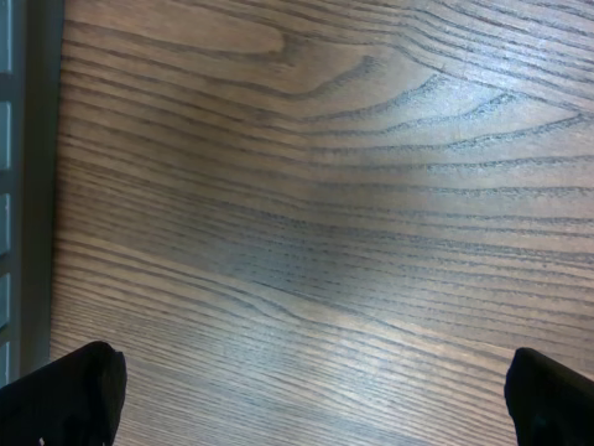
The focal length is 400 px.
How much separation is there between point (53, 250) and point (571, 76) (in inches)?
10.50

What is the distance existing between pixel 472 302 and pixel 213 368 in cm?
14.8

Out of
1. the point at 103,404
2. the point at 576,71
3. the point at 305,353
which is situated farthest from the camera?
the point at 305,353

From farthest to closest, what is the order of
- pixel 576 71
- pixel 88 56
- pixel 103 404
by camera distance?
pixel 88 56
pixel 576 71
pixel 103 404

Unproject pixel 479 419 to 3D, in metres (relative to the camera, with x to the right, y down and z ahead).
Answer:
(0.103, 0.111, 0.221)

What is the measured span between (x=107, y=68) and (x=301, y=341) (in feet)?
0.549

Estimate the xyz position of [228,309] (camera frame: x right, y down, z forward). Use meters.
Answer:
(-0.037, 0.047, 0.221)

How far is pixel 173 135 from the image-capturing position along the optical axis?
0.195 meters

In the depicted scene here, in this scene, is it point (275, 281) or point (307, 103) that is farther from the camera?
point (275, 281)

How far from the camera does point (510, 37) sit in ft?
0.531

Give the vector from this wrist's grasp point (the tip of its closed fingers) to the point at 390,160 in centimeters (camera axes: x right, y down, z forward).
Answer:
(4.1, -6.3, 8.9)

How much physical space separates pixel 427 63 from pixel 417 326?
0.422 feet

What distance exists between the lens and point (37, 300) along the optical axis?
21.5 centimetres

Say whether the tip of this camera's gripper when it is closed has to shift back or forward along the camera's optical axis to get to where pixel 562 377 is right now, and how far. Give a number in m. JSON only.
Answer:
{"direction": "back", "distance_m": 0.020}

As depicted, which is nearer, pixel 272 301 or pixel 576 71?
pixel 576 71

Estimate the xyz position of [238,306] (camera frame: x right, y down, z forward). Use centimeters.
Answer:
(-3.2, 4.5, 21.9)

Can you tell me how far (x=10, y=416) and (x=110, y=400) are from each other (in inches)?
1.31

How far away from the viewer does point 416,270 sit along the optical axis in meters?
0.199

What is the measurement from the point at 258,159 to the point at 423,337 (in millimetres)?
126

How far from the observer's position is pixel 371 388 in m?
0.224

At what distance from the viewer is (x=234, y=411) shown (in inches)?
9.57

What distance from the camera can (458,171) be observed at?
0.181 metres

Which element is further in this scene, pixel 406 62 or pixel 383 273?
pixel 383 273

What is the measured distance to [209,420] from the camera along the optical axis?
0.814ft

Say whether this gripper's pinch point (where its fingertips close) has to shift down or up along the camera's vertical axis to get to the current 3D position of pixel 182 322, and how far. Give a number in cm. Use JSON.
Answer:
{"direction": "down", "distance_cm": 2.2}

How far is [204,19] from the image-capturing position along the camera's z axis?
0.177m

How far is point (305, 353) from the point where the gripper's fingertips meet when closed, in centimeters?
13.4
